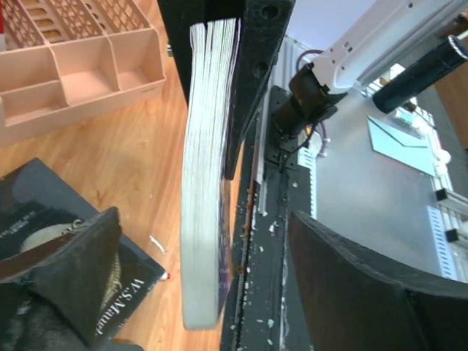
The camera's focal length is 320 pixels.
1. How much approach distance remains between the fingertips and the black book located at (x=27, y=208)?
It's 11.6 centimeters.
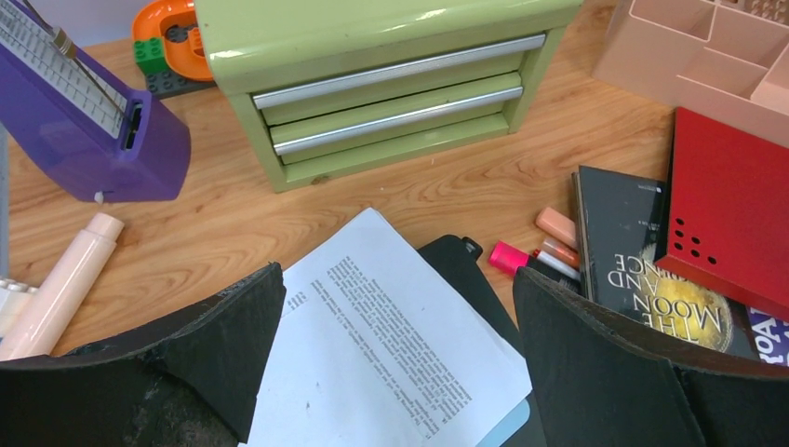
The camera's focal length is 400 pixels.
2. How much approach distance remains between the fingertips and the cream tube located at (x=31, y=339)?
It's 5.3 centimeters.
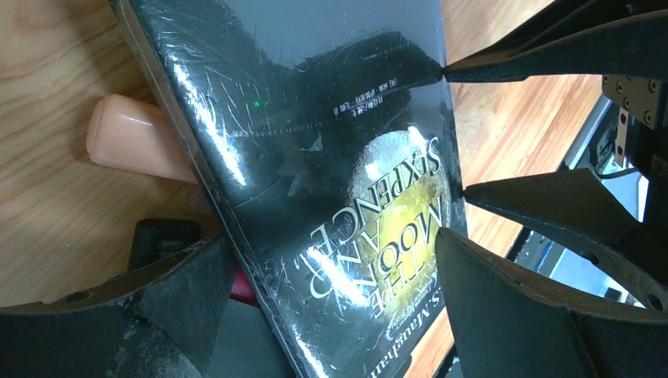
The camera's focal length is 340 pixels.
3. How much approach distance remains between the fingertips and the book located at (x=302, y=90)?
It's 2.8 centimeters.
